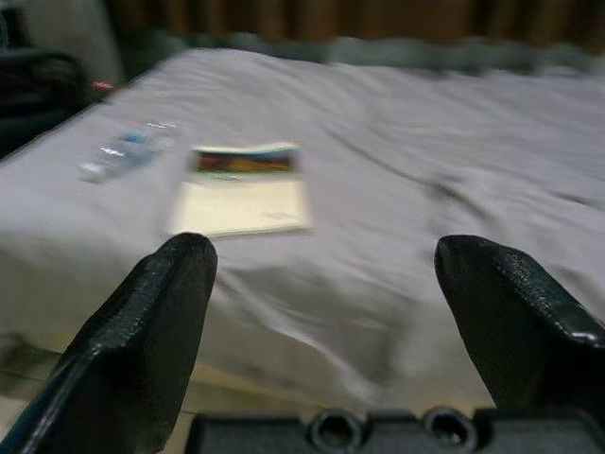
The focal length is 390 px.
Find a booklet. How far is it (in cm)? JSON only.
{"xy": [244, 189], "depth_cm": 65.0}
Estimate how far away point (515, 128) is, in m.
0.876
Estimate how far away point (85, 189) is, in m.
0.644
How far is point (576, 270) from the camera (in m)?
0.453
